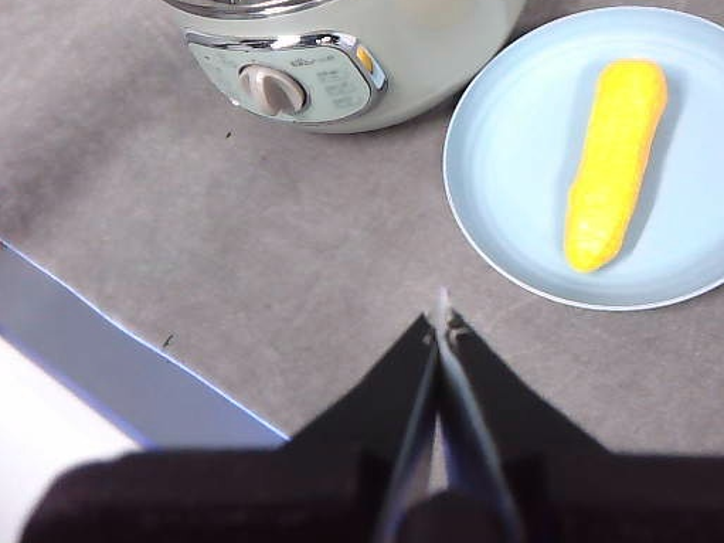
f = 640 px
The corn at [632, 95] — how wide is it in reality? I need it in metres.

~0.034 m

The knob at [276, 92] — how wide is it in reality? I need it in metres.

~0.035 m

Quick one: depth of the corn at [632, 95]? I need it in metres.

~0.361 m

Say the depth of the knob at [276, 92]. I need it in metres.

~0.355 m

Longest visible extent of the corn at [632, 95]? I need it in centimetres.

~12.8 cm

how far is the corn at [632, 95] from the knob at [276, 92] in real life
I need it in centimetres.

~19.9 cm

